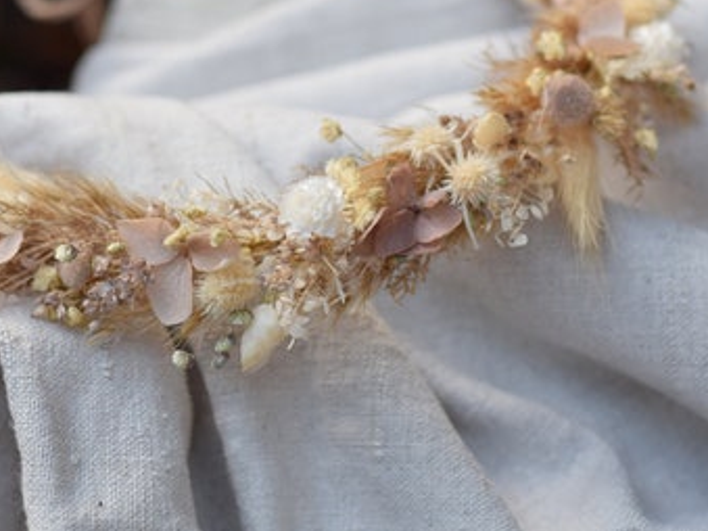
- estimated width of the dried flower seen at (174, 262): 2.0cm
- dist the dried flower seen at (174, 262) to the flower crown seen at (207, 239): 0.9cm
- estimated depth of the flower crown seen at (207, 239): 52.5cm
